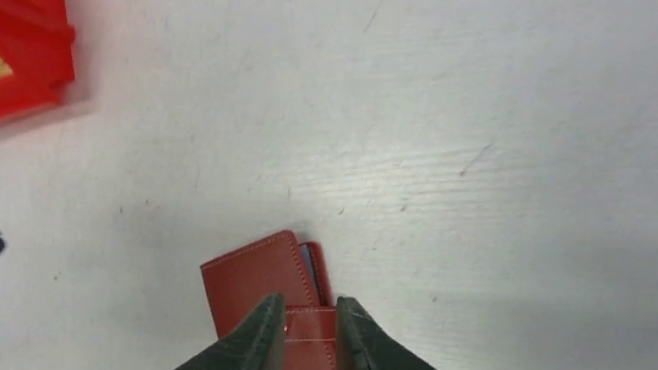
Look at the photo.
Question: Compute the distance along the gripper's forward axis from the finger tips to the card holder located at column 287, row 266.
[A] 89 millimeters
[B] 60 millimeters
Answer: A

Question: Quick one: is the card holder leftward of the tool tip?
[A] Yes
[B] No
Answer: A

